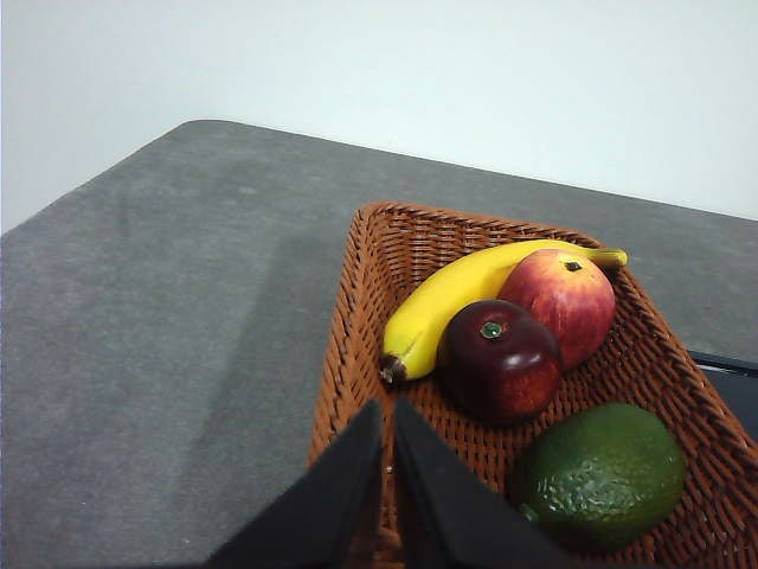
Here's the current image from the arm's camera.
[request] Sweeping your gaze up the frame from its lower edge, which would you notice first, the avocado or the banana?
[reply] the avocado
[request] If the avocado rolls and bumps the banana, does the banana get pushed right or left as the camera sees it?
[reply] left
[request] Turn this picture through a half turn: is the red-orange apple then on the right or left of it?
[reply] left
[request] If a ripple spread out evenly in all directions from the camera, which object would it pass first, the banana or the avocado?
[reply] the avocado
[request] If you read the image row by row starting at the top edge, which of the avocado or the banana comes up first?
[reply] the banana
